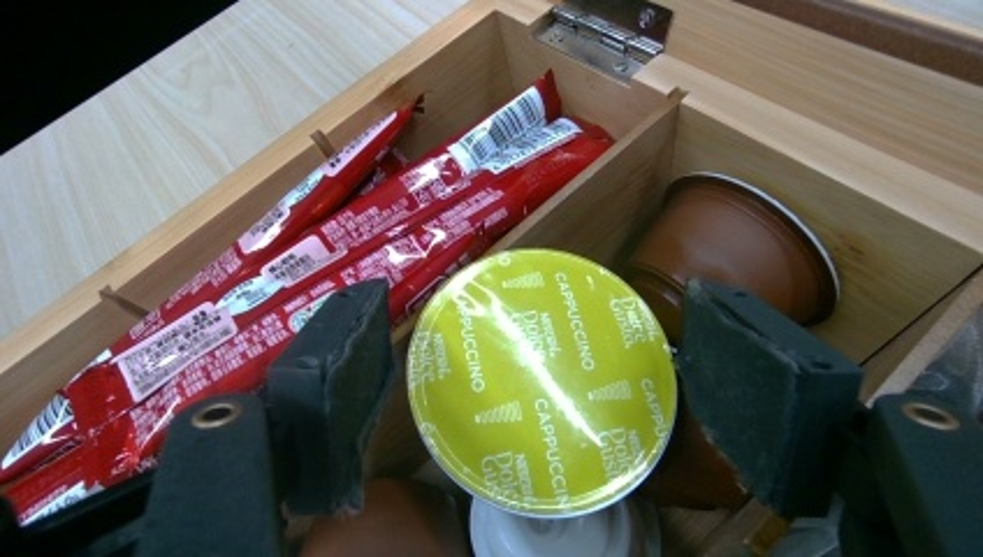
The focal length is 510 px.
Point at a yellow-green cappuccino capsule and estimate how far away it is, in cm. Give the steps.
Pixel: (539, 377)
Opposite edges: (406, 382), (675, 382)
Apparent size = 675 − 406 = 269 px
Physical size ≈ 4.7 cm
Depth = focal length × physical size ÷ apparent size = 510 × 4.7 ÷ 269 = 8.9 cm
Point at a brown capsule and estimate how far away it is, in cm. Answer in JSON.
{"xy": [731, 237], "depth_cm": 12.1}
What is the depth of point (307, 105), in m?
0.278
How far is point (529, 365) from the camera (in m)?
0.097
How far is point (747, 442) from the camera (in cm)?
7.1
